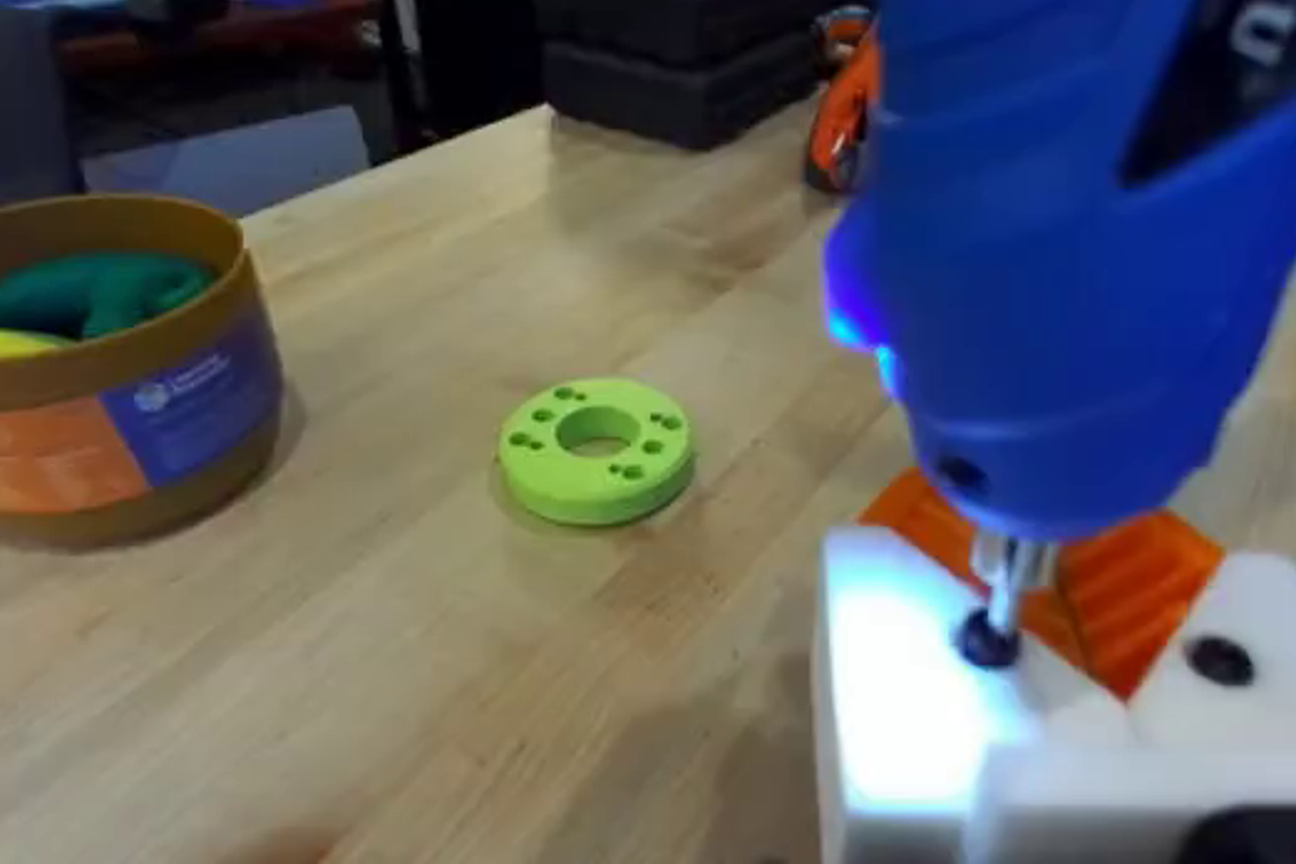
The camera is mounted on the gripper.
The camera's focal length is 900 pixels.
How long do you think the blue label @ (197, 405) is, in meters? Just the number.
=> 0.069
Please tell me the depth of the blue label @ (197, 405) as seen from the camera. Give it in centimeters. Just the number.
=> 35.6
